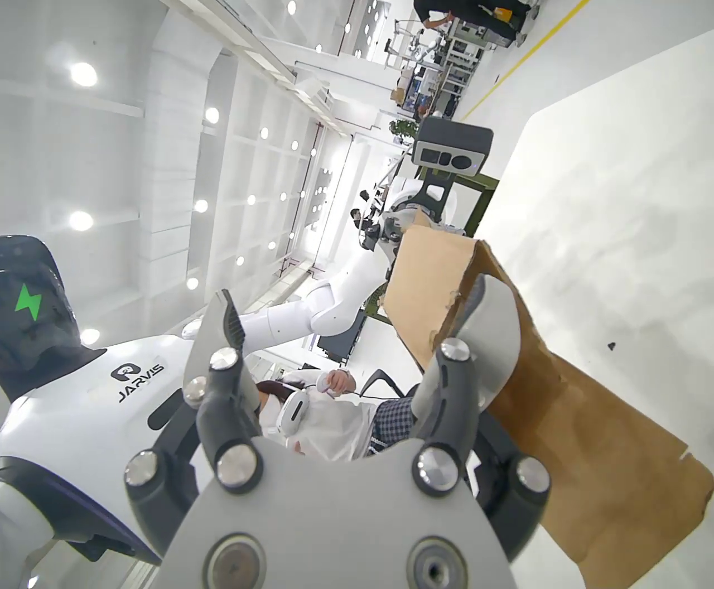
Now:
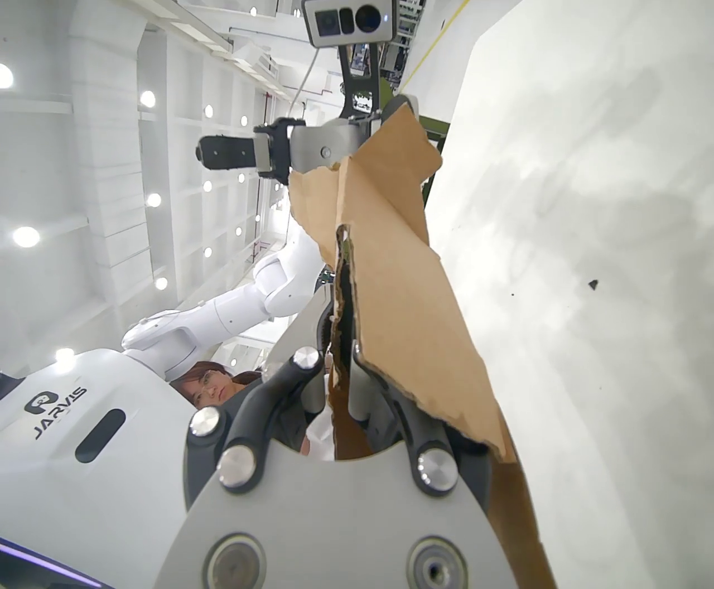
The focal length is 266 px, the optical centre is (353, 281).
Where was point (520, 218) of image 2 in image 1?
[554, 280]
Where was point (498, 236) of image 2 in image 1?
[533, 292]
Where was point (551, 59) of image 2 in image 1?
[594, 153]
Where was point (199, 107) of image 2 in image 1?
[256, 128]
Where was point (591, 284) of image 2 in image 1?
[610, 346]
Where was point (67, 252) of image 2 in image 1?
[115, 241]
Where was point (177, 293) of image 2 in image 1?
[205, 294]
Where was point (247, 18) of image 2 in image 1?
[312, 54]
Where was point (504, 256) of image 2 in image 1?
[536, 310]
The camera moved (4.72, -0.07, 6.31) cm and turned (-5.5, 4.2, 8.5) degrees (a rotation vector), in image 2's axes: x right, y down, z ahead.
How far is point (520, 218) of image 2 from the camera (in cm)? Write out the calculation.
Match in image 1: (554, 280)
Lens distortion: too large to triangulate
Depth by eye ~ 29.0 cm
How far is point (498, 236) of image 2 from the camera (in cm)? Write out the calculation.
Match in image 1: (533, 292)
Lens distortion: small
Without the rotation = (533, 292) rotated by (5.5, -4.2, -8.5) degrees = (505, 242)
Shift in x = 505 - 498 = 7 px, too small to triangulate
Depth by eye ~ 32.5 cm
